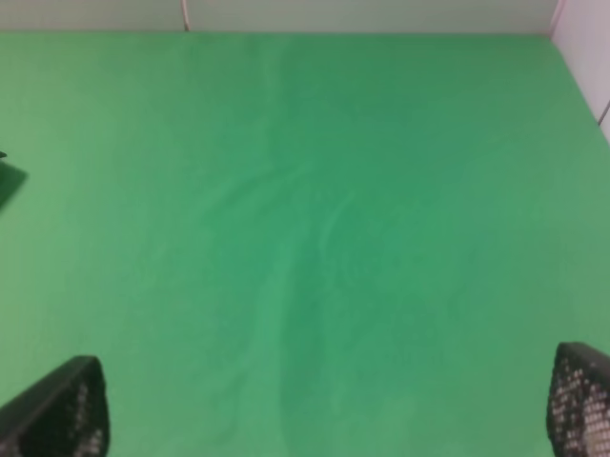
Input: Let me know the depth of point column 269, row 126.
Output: 55.8 cm.
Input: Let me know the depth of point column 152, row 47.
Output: 62.9 cm.
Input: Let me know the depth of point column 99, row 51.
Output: 61.9 cm.
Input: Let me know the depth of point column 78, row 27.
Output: 63.9 cm.
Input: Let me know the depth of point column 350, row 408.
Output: 38.3 cm.
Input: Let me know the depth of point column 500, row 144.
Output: 55.3 cm.
